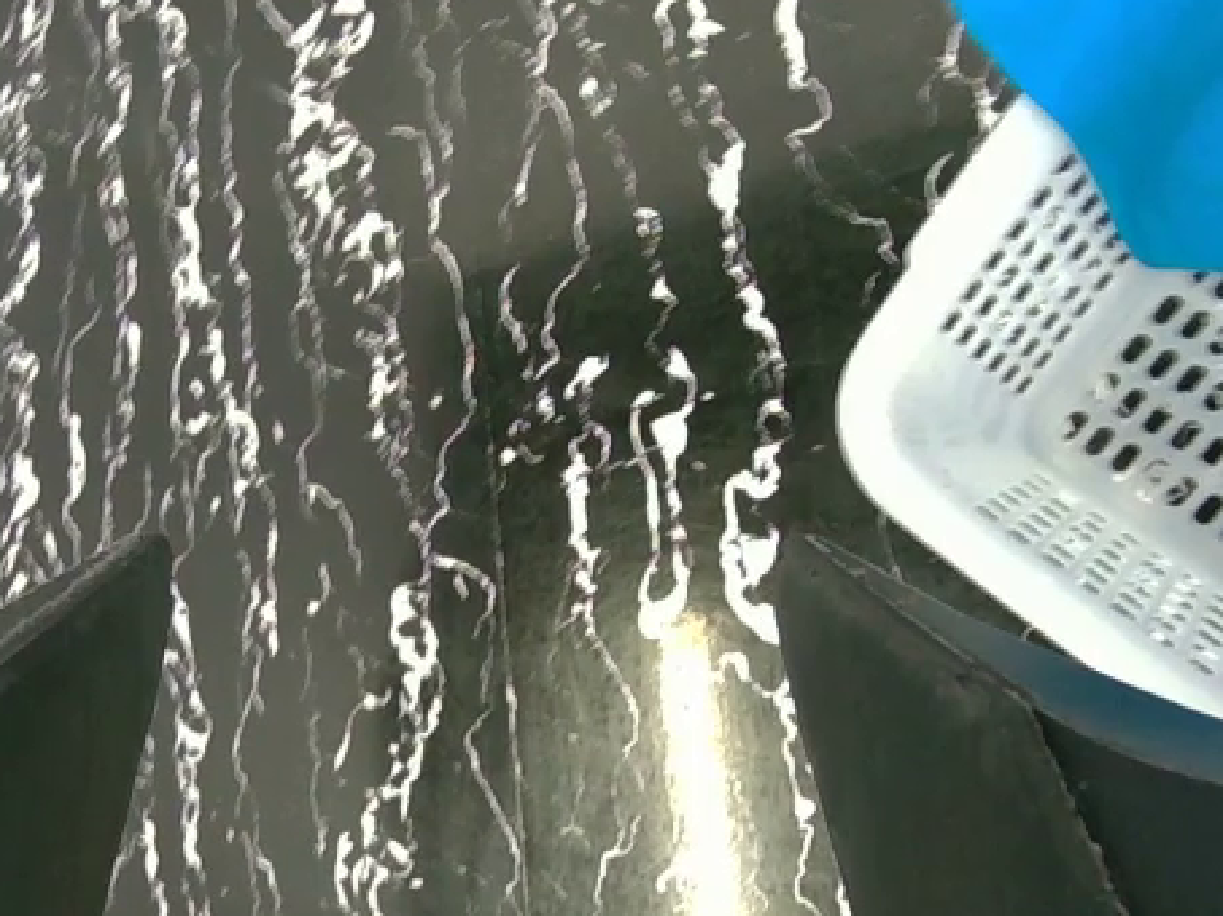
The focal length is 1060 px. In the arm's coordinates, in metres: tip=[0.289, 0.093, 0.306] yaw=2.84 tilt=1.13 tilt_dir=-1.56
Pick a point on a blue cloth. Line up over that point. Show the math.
Blue cloth: at (1162, 20)
Spot straight below the gripper: (905, 584)
Error right in the image ~ 0.096 m
Error up in the image ~ 0.142 m
Image right, in the arm's axes = (cos(yaw), sin(yaw)) = (cos(2.84), sin(2.84)) = (-0.955, 0.297)
Image up, in the arm's axes = (-sin(yaw), cos(yaw)) = (-0.297, -0.955)
Move = error right * image right + error up * image up = 0.096 * (-0.955, 0.297) + 0.142 * (-0.297, -0.955) = (-0.134, -0.107) m
New position = tip + move = (0.289, 0.093) + (-0.134, -0.107) = (0.155, -0.014) m
Length of the move = sqrt((-0.134)**2 + (-0.107)**2) = 0.171 m
Lined up to begin with (within 0.02 m)? 0.171 >= 0.02, so no
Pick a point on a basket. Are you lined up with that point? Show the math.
Basket: at (1103, 427)
Spot straight below the gripper: (905, 584)
Error right in the image ~ 0.070 m
Error up in the image ~ 0.052 m
Image right, in the arm's axes = (cos(yaw), sin(yaw)) = (cos(2.84), sin(2.84)) = (-0.955, 0.297)
Image up, in the arm's axes = (-sin(yaw), cos(yaw)) = (-0.297, -0.955)
Move = error right * image right + error up * image up = 0.070 * (-0.955, 0.297) + 0.052 * (-0.297, -0.955) = (-0.082, -0.029) m
New position = tip + move = (0.289, 0.093) + (-0.082, -0.029) = (0.207, 0.064) m
Length of the move = sqrt((-0.082)**2 + (-0.029)**2) = 0.087 m
Lined up (within 0.02 m)? 0.087 >= 0.02, so no
